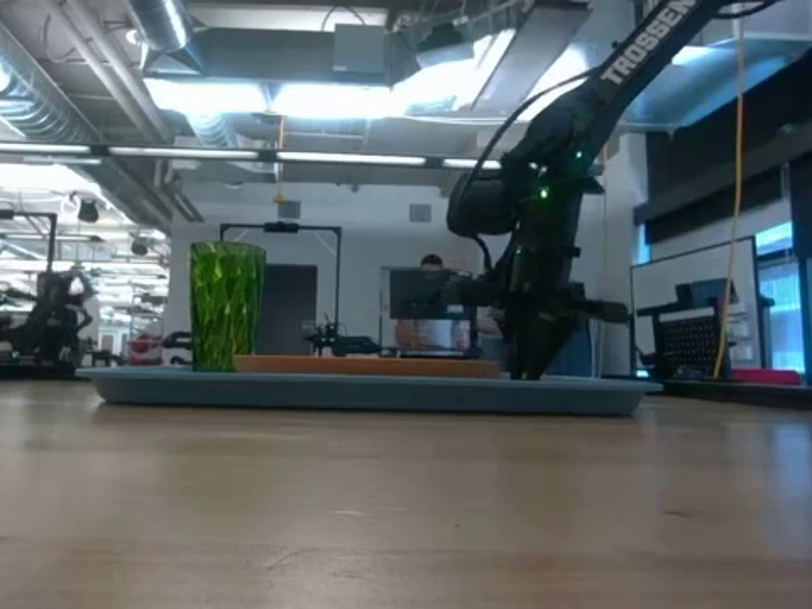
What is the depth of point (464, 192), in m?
0.599
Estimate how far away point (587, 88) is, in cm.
53.7
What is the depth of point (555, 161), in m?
0.544
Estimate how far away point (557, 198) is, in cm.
54.0
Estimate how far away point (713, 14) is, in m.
0.504
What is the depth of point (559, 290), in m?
0.544
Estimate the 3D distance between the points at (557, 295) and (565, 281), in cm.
1.8
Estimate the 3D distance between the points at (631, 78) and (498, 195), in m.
0.156
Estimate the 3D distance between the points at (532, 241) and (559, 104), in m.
0.136
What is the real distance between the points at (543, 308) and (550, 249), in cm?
6.5
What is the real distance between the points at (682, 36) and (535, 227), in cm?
21.1
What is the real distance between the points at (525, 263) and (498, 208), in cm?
6.4
